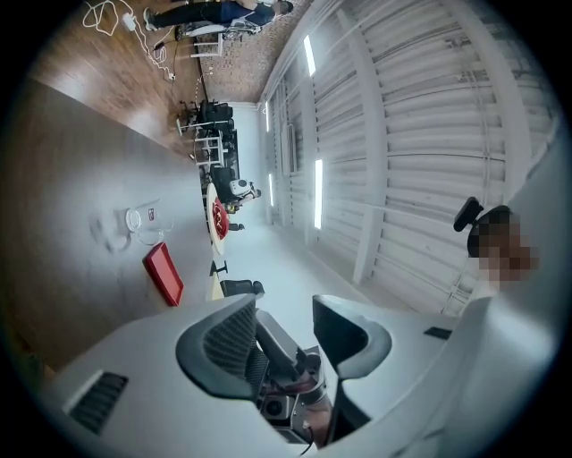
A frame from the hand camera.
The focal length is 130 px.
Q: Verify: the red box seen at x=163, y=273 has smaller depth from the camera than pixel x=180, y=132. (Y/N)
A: Y
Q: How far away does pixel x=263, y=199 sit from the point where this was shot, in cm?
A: That's 564.0 cm.
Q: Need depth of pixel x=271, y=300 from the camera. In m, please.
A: The depth is 2.173 m.
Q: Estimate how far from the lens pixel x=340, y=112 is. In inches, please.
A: Approximately 87.0 in.
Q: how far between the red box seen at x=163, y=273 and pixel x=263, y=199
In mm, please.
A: My estimate is 5452 mm.
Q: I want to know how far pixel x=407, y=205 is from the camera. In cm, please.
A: Somewhere near 151.0 cm.
